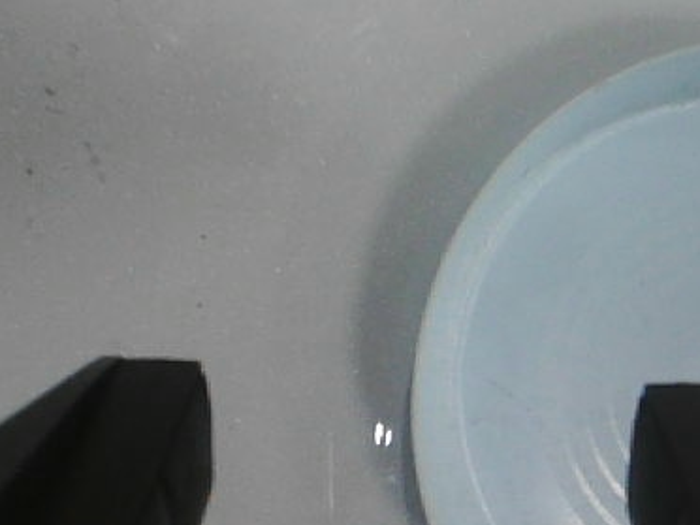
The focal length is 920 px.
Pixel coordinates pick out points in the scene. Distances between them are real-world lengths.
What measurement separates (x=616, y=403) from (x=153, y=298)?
0.406 feet

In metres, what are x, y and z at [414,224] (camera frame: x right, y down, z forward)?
(0.017, -0.010, 0.241)

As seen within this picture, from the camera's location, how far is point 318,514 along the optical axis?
0.242 meters

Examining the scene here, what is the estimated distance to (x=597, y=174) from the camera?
0.243 m

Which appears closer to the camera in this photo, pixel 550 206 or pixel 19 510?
pixel 19 510

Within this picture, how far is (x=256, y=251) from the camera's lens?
24.0 cm

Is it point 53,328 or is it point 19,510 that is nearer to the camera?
point 19,510

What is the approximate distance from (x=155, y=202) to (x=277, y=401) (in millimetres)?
59

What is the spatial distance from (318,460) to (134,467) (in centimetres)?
15.2

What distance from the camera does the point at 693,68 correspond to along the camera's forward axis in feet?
0.798

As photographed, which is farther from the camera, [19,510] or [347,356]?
[347,356]

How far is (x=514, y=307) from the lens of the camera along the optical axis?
241mm

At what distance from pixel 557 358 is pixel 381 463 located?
0.054 meters

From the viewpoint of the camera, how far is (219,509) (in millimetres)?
241

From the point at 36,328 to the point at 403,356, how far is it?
0.091 m

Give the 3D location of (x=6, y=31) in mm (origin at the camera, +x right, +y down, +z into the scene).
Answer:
(-84, -57, 236)

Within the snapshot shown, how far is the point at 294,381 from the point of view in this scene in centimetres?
24.1

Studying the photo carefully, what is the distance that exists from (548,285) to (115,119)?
0.119 m

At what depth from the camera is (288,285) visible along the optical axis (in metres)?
0.240

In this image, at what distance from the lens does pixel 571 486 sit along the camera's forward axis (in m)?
0.243

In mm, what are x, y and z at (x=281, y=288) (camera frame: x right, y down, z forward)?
(-17, 7, 240)
